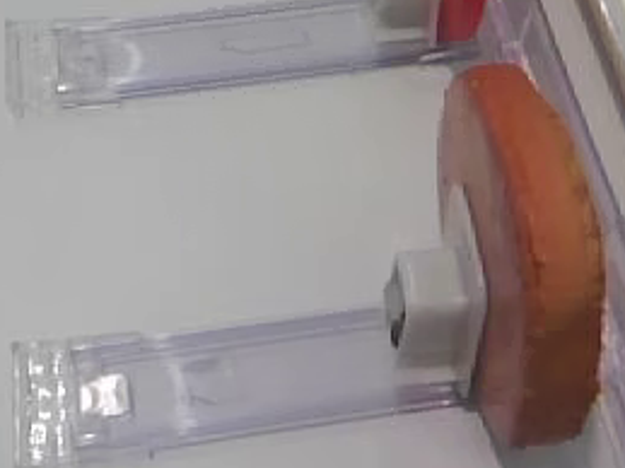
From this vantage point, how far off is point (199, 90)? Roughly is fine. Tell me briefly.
Around 40 cm.
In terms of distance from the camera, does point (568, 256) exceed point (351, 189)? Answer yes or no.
No
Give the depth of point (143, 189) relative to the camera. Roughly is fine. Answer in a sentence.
I'd estimate 38 cm.
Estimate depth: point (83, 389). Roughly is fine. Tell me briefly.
Depth: 34 cm.
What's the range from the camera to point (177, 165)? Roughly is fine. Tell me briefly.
Looks like 38 cm.
